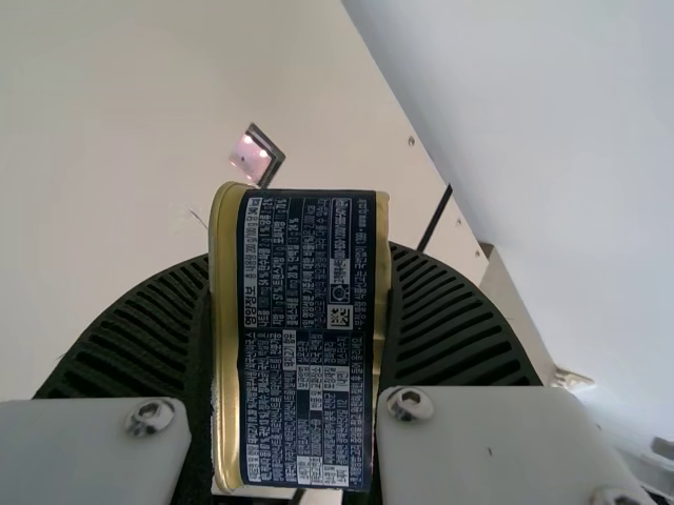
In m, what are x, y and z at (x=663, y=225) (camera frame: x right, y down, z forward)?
(0.520, -0.033, 0.648)

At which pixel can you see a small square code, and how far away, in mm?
(339, 317), 107 mm

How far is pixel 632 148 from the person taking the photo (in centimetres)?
55.0

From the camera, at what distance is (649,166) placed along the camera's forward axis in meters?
0.56

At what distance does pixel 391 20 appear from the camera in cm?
55.0

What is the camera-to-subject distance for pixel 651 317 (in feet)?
3.03

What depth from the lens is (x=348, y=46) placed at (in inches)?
20.75

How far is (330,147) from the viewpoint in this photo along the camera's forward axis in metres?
0.54

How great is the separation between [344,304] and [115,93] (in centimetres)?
34.0

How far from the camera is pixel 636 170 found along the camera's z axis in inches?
22.81

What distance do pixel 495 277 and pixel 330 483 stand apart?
3.247 feet

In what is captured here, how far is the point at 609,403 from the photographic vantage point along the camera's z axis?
4.839 ft

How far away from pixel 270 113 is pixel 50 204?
0.775ft

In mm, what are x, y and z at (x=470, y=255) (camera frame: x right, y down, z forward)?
(288, 19, 891)

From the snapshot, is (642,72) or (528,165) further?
(528,165)

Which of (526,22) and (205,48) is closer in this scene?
(205,48)

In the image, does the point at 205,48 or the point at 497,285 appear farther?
the point at 497,285

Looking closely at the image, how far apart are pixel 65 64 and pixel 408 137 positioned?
477mm
